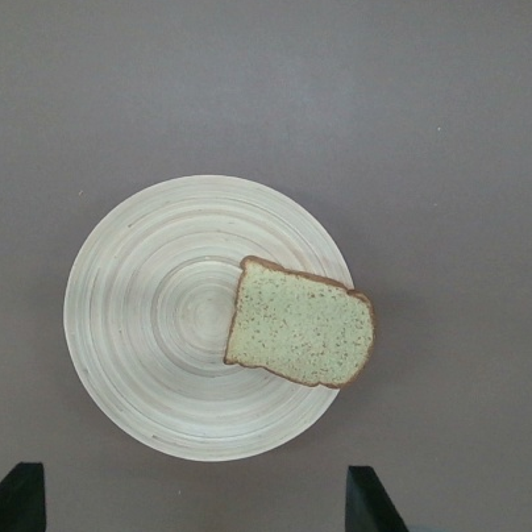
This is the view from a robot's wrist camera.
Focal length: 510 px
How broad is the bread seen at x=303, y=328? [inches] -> about 5.5 inches
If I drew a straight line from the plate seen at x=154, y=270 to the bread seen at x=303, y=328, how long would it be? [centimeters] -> about 16.5 centimeters
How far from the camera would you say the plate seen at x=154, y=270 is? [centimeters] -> about 53.7 centimeters
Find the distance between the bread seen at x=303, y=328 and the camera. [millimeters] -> about 507 millimeters
